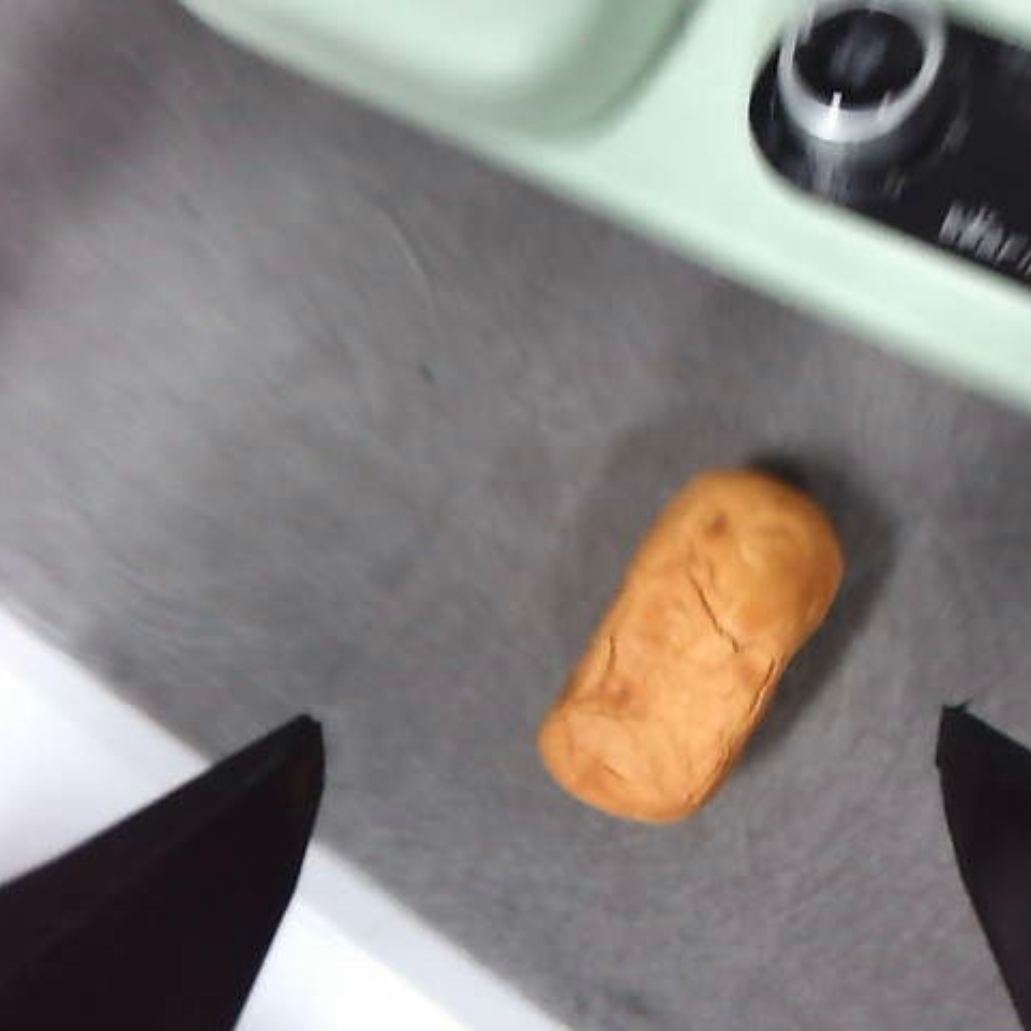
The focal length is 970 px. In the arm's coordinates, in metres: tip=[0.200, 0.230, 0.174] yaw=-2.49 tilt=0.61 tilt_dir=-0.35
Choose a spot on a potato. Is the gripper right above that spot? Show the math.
Potato: pixel (692, 647)
Where the gripper would land: (821, 693)
Error right in the image ≈ -0.021 m
Error up in the image ≈ 0.012 m
Image right, in the arm's axes = (cos(yaw), sin(yaw)) = (cos(-2.49), sin(-2.49)) = (-0.795, -0.606)
Image up, in the arm's axes = (-sin(yaw), cos(yaw)) = (0.606, -0.795)
Move = error right × image right + error up × image up = -0.021 × (-0.795, -0.606) + 0.012 × (0.606, -0.795) = (0.024, 0.003) m
New position = tip + move = (0.200, 0.230) + (0.024, 0.003) = (0.224, 0.233) m
Distance to move = √(0.024² + 0.003²) = 0.024 m
Lined up (within 0.02 m)? 0.024 ≥ 0.02, so no
